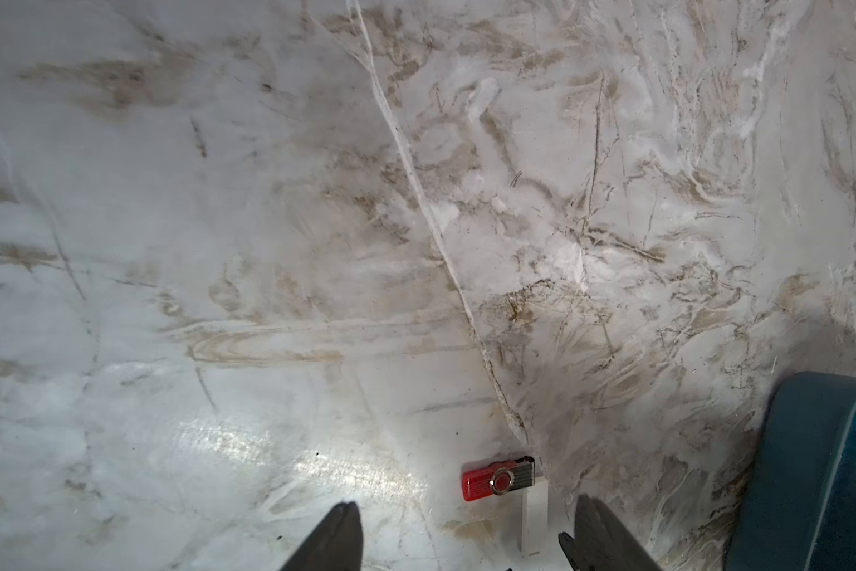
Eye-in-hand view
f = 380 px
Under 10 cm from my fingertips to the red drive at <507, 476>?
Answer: no
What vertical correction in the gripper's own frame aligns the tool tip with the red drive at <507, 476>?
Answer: 12.7 cm down
